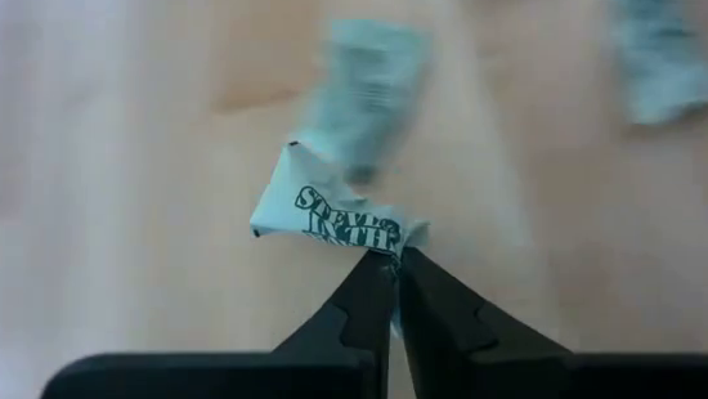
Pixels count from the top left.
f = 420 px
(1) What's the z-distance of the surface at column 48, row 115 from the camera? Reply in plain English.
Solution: It's roughly 16.3 cm from the lens.
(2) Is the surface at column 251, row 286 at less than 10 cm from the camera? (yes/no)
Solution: No.
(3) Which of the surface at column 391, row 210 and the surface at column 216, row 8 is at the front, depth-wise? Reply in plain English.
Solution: The surface at column 391, row 210 is closest.
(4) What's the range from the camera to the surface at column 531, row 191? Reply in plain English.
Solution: About 11.1 cm.
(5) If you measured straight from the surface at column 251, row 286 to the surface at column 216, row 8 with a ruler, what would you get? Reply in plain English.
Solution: It's about 10.6 cm.
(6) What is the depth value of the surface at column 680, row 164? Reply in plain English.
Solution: It's 10.4 cm away.
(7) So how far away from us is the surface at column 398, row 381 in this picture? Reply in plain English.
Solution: It's 10.7 cm away.
